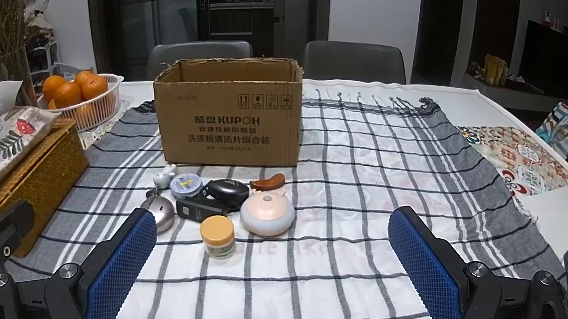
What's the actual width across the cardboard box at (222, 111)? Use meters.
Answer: 0.226 meters
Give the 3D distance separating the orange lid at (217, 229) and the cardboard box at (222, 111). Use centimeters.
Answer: 18.2 centimeters
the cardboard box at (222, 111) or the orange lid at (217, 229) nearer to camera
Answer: the orange lid
